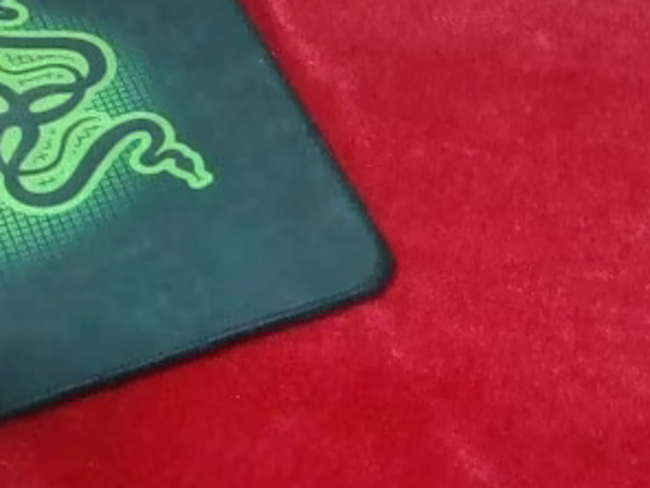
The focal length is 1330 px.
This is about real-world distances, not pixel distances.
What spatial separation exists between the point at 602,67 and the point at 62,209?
8.76 inches

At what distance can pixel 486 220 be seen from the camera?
19.34 inches

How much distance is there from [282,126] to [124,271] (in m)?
0.091

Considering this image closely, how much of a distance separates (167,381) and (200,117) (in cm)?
12.5

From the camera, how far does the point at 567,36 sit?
21.93 inches

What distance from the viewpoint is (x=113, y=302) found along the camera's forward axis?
467 millimetres

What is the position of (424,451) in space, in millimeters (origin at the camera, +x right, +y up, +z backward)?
(32, -67, -426)

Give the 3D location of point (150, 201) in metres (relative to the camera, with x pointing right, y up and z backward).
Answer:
(-0.064, 0.016, -0.498)

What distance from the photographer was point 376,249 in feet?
1.575

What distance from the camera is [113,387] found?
0.447 m

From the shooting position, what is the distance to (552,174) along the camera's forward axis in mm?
505

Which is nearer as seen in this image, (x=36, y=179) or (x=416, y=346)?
(x=416, y=346)

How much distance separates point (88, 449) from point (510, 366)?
141 millimetres

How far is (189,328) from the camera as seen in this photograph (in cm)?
45.9

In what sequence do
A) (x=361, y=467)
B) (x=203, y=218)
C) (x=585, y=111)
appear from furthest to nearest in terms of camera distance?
(x=585, y=111)
(x=203, y=218)
(x=361, y=467)

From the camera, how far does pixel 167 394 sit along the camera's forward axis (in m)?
0.444

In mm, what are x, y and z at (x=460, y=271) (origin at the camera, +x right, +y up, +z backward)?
(48, -10, -475)

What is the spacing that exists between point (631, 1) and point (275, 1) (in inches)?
5.97

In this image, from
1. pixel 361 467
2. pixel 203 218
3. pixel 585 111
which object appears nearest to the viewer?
pixel 361 467

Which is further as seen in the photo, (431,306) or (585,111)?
(585,111)

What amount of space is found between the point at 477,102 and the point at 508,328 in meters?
0.114

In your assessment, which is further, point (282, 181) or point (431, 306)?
point (282, 181)

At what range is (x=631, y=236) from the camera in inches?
19.04
